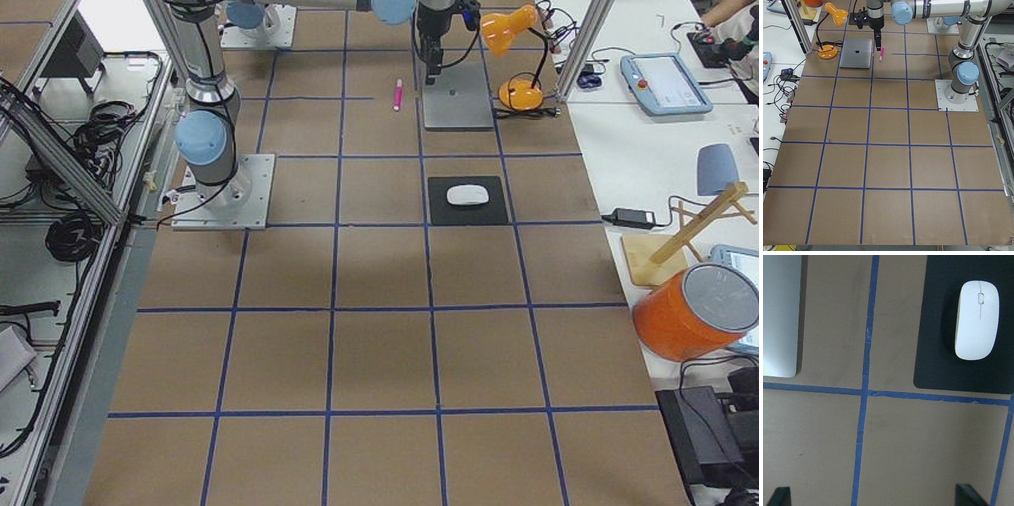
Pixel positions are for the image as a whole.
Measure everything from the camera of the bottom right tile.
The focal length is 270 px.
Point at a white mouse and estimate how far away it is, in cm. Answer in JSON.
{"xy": [977, 319], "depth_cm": 38.1}
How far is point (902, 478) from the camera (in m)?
0.451
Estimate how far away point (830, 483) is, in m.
0.450
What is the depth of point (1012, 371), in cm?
42.0
